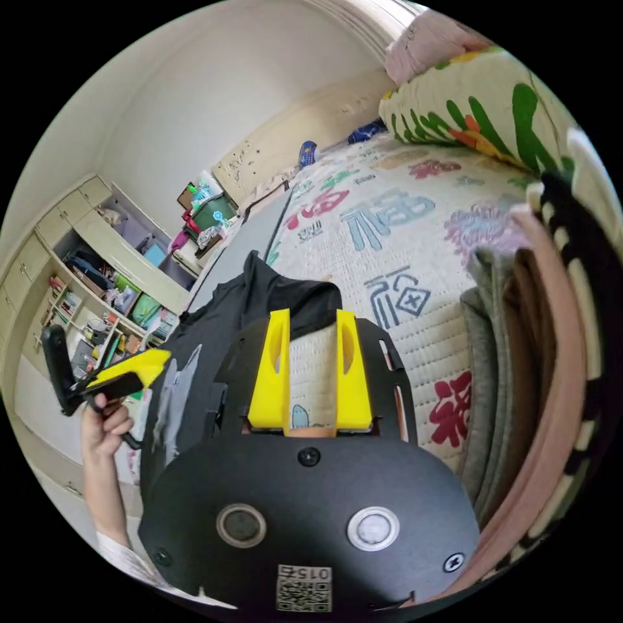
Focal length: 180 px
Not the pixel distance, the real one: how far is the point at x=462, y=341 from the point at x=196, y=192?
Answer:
approx 296.4cm
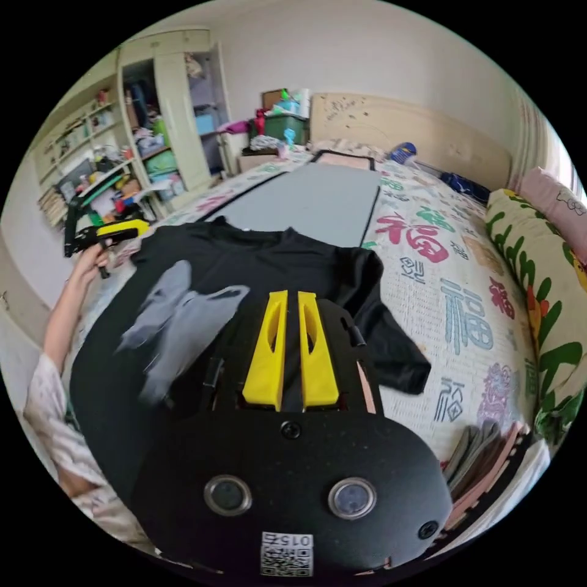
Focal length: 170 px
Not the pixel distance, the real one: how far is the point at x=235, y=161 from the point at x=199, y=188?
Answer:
approx 97.1cm
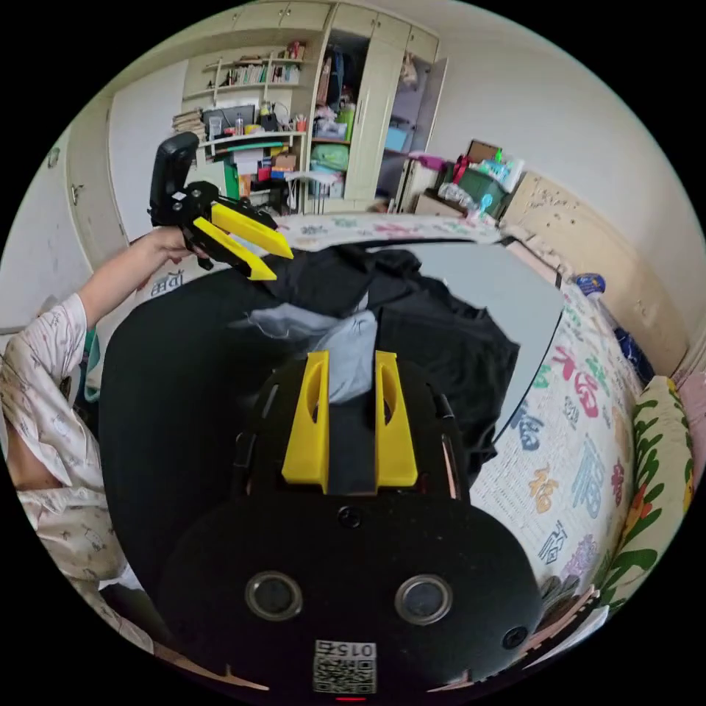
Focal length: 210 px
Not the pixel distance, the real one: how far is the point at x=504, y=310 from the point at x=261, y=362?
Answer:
approx 68.0cm
